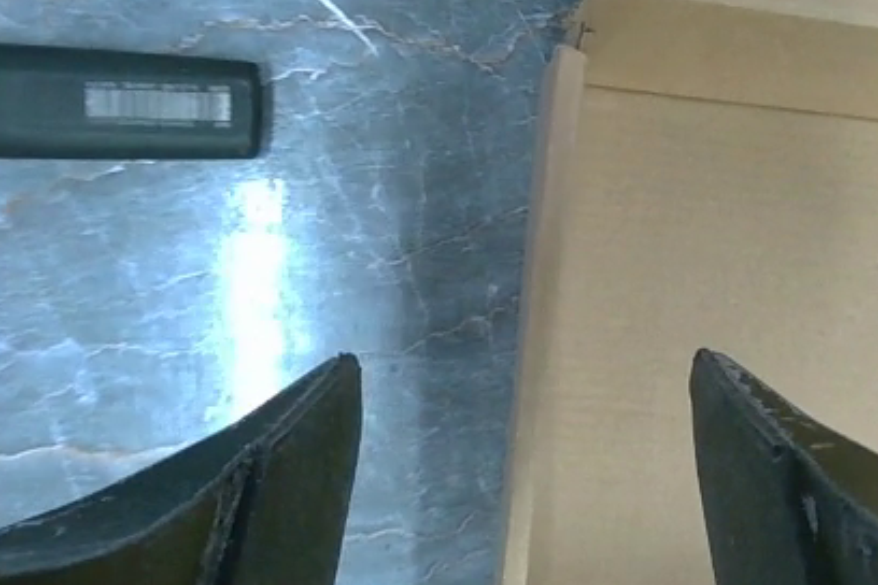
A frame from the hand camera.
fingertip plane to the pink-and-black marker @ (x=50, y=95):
76 millimetres
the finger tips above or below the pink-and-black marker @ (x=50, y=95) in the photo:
below
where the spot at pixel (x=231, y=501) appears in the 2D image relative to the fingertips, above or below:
below
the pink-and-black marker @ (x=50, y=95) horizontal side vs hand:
left
